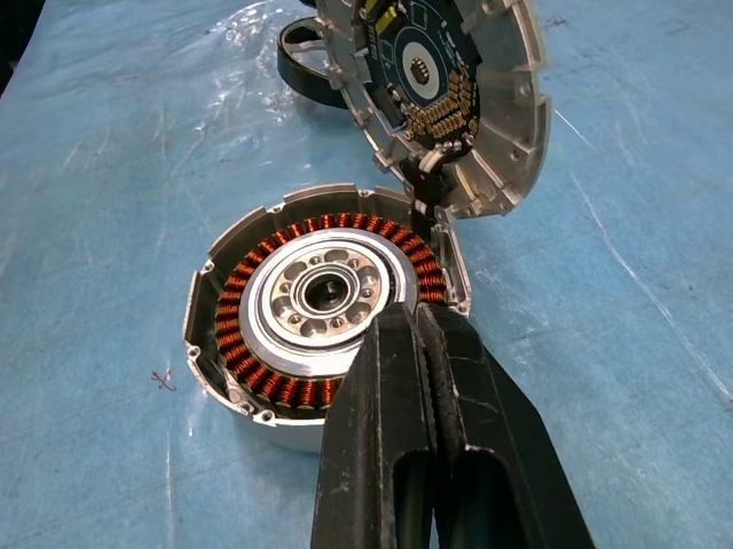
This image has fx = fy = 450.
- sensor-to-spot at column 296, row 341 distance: 139 mm
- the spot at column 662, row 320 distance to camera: 157 mm
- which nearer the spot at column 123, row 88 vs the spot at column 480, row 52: the spot at column 480, row 52
